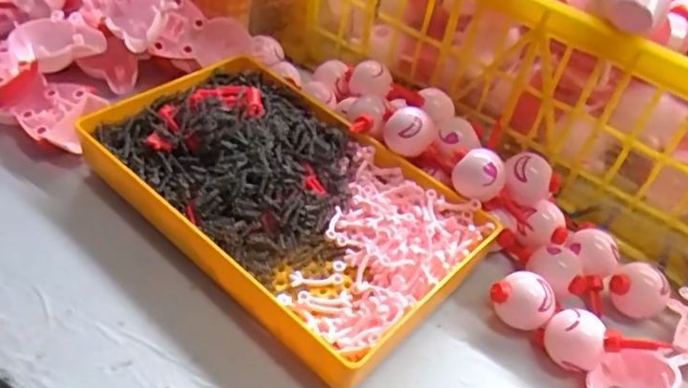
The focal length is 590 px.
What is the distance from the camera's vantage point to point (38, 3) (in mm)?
474

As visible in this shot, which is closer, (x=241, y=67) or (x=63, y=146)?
(x=63, y=146)

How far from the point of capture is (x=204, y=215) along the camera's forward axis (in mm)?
354

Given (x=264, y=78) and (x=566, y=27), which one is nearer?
(x=566, y=27)

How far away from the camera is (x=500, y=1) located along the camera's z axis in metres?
0.40

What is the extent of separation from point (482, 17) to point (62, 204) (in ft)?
1.05

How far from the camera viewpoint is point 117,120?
1.321ft

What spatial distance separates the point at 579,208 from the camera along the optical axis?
0.44m

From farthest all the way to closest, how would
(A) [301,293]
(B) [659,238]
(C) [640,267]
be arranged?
(B) [659,238] > (C) [640,267] > (A) [301,293]

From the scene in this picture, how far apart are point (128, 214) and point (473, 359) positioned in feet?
0.76

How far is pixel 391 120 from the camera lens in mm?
402

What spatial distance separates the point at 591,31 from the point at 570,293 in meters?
0.16

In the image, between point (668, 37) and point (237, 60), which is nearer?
point (668, 37)

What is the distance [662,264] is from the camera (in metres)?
0.42

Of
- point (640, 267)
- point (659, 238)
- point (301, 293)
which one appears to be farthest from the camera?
point (659, 238)

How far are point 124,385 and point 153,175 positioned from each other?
132mm

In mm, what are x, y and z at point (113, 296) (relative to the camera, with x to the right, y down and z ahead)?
(-133, 59, 341)

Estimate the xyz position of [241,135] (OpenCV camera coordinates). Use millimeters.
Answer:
(-66, -38, 383)

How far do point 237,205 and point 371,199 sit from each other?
0.09 m

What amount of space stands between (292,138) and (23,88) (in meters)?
0.19

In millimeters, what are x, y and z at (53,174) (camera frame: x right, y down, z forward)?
(-199, -14, 407)

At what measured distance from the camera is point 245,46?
0.49 metres

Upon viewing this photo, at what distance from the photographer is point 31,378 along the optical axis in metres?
0.30
